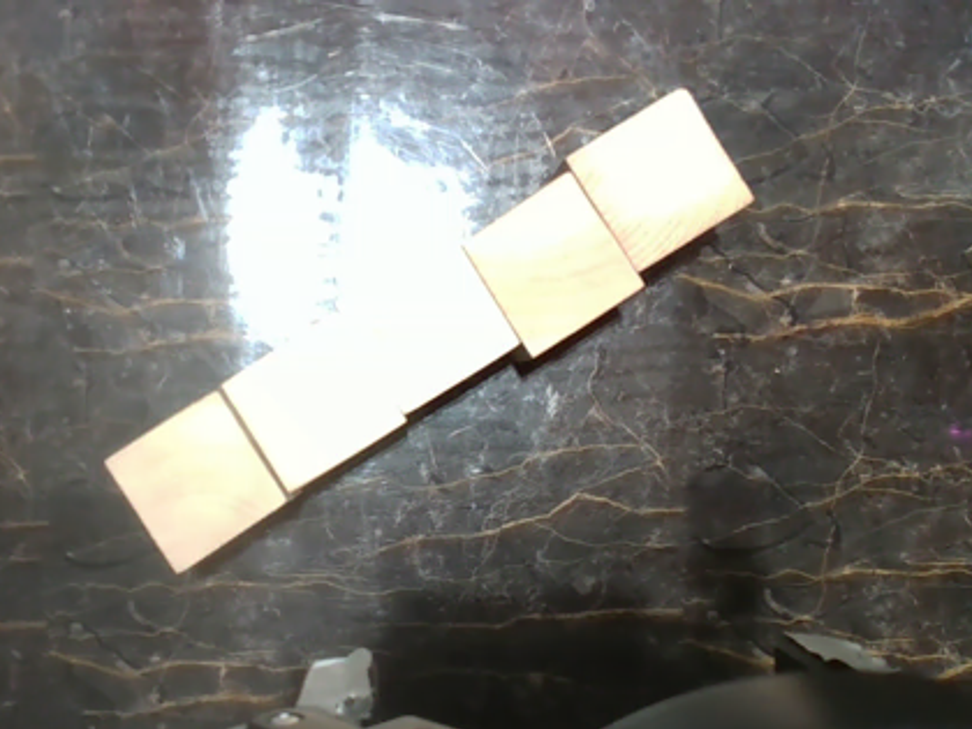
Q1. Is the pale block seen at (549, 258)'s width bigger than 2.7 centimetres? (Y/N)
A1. Y

